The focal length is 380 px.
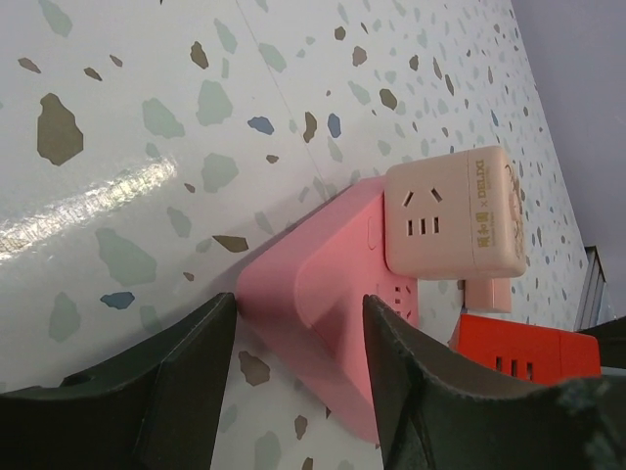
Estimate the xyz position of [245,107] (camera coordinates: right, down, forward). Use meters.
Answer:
(-0.037, -0.066, 0.192)

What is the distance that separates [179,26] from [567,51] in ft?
1.95

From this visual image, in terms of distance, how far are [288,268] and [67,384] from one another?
80mm

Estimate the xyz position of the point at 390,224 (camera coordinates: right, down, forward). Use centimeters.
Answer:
(3.5, -0.7, 19.0)

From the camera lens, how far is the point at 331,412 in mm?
205

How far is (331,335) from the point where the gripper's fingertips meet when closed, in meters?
0.02

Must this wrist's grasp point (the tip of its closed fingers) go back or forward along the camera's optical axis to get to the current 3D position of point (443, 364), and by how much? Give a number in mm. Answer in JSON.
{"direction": "back", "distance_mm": 69}

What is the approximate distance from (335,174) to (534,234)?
35.8 cm

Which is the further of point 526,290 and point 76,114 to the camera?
point 526,290

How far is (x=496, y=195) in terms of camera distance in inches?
6.40

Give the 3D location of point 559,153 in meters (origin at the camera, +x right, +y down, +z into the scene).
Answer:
(0.392, -0.138, 0.615)

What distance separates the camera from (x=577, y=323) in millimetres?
553

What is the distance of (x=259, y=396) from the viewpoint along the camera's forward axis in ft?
0.58

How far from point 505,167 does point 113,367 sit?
16.3 cm

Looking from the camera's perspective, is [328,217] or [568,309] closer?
[328,217]

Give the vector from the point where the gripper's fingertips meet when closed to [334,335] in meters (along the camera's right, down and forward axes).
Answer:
(0.014, 0.014, 0.003)

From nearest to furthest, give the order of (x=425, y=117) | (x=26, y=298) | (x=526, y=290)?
(x=26, y=298)
(x=425, y=117)
(x=526, y=290)

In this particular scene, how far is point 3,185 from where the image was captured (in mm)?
121

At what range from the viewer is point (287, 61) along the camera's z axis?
0.22 meters

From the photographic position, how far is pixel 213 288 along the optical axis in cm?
16.7

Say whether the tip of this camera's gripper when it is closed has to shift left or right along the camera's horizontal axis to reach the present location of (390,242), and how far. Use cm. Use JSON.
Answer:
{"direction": "right", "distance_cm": 4.3}

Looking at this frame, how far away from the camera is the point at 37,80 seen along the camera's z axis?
5.16 inches

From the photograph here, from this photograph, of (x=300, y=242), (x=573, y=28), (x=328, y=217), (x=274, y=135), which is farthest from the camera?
(x=573, y=28)

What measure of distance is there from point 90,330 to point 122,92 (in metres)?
0.09

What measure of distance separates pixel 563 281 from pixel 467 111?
0.32 m

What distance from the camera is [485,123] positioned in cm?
41.0

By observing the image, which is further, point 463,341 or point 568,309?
point 568,309
